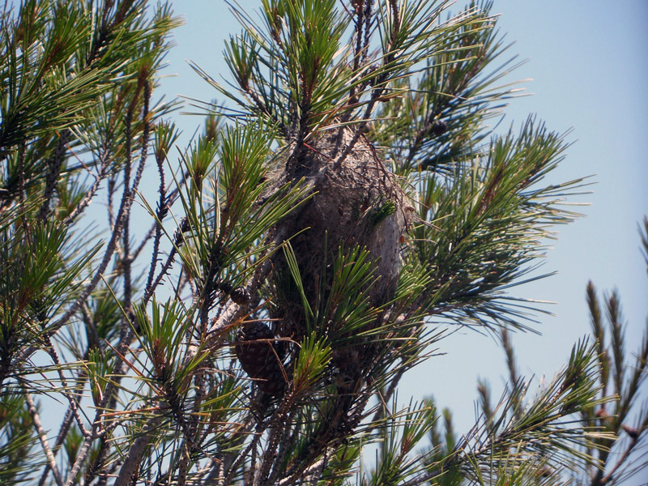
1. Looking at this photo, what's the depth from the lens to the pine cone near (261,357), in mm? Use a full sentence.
From the viewpoint of this photo, the pine cone near (261,357) is 830 mm away.
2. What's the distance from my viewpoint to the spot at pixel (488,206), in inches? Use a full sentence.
In camera coordinates, the spot at pixel (488,206) has a depth of 39.7 in.
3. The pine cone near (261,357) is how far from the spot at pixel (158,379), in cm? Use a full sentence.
A straight line from the spot at pixel (158,379) to the pine cone near (261,357) would be 14.2 cm long.
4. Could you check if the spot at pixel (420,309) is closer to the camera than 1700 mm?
Yes.
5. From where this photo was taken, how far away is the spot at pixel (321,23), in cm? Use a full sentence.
The distance between the lens and the spot at pixel (321,23) is 80.4 cm.
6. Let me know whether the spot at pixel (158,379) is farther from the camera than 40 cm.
Yes.
